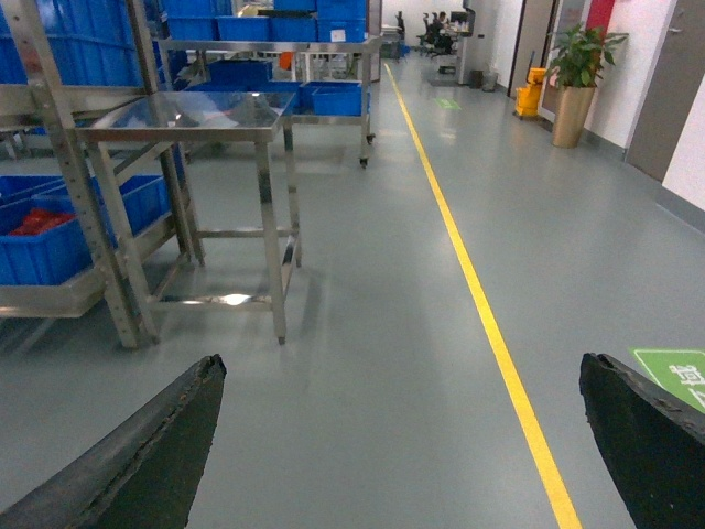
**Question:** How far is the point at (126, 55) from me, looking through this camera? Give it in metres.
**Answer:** About 1.637 metres.

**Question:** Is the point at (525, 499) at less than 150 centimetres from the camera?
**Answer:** Yes.

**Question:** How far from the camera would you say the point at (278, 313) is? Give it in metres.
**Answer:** About 1.542 metres.

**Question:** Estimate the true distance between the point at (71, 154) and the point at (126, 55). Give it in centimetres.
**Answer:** About 65.9 centimetres.

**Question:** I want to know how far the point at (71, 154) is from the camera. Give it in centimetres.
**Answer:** About 120.2 centimetres.

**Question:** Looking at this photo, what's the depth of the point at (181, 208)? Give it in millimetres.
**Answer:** About 1941 millimetres.

